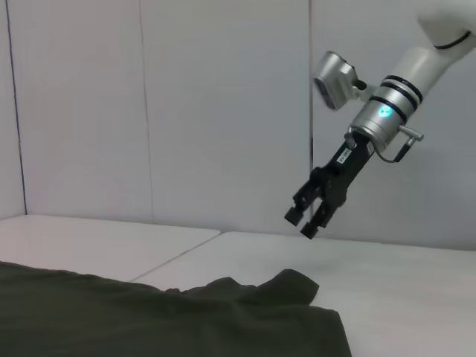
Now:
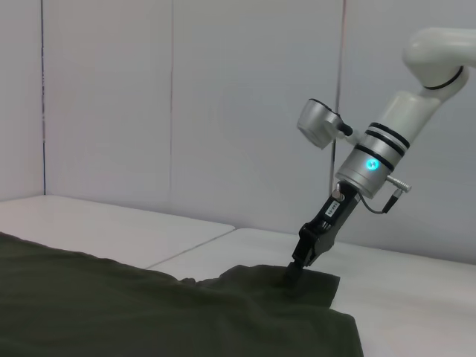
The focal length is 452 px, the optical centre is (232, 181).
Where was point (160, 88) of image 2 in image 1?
[134, 99]
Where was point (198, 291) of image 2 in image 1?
[182, 298]
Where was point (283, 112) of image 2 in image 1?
[258, 113]
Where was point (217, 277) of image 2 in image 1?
[204, 285]
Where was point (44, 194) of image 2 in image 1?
[25, 214]
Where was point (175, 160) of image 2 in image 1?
[154, 169]
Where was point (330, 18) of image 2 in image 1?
[296, 16]
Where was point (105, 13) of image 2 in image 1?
[73, 28]
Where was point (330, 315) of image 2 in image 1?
[313, 312]
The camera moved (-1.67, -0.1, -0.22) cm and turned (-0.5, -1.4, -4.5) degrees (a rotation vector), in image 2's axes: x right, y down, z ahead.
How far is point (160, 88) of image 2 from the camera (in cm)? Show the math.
Same point in image 1: (134, 99)
Lens distortion: small
Without the rotation = (134, 99) rotated by (0.5, 1.4, 4.5) degrees = (152, 88)
Disparity in x = 152 - 160 = -8 px, too small to triangulate
Depth ≈ 98.8 cm
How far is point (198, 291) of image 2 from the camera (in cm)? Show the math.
Same point in image 1: (182, 298)
Lens distortion: small
Without the rotation = (182, 298) rotated by (0.5, 1.4, 4.5) degrees = (184, 290)
Disparity in x = 184 - 198 = -14 px
Pixels from centre = 184 - 232 = -48 px
Depth = (focal length * move right - pixels from centre * move ahead) / disparity = (452 * (-1.67) - (-48) * (-0.22)) / (-14) = (-754.84 - 10.56) / (-14) = -765.4 / (-14) = 54.7 cm
